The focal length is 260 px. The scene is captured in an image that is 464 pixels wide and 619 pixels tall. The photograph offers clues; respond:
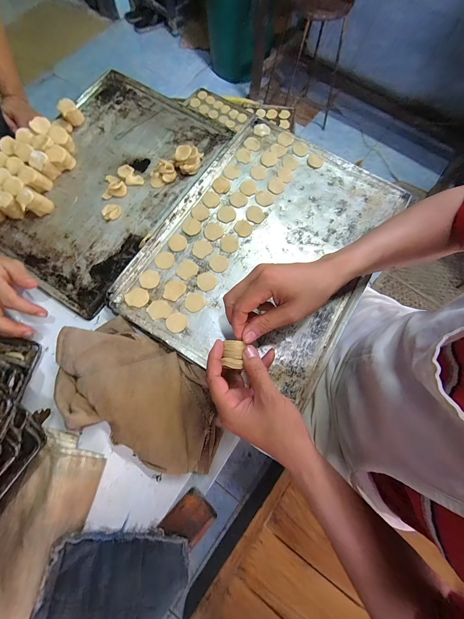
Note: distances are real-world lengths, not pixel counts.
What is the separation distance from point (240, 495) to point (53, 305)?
0.985m

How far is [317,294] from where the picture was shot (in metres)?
0.295

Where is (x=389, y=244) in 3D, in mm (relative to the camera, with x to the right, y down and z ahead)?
(195, -81, 326)

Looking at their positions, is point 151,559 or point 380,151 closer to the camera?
point 151,559

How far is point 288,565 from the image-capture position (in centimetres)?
81.9

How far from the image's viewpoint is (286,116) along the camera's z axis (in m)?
0.848

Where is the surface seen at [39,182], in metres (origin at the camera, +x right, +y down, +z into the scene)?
(-0.339, -0.223, 0.462)

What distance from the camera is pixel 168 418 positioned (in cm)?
35.2

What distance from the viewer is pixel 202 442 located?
0.356 metres

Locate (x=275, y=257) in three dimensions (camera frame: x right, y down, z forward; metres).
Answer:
(0.073, -0.089, 0.445)

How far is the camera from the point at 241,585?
0.799 m

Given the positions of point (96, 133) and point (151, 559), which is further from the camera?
point (96, 133)

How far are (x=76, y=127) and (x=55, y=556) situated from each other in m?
0.696

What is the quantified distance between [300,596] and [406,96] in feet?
8.123

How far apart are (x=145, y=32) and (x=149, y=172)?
7.415 feet

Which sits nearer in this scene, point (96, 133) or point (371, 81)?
point (96, 133)

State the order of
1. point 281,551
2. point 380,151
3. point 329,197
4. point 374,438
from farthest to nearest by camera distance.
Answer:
point 380,151 → point 281,551 → point 329,197 → point 374,438

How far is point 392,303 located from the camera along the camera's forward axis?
59.3 centimetres

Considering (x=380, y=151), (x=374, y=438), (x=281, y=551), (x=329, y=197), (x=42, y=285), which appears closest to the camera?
(x=374, y=438)

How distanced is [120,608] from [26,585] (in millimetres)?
105

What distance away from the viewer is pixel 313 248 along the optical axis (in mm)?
448

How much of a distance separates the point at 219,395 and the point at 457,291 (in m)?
1.480

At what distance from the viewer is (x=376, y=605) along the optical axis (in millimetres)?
262
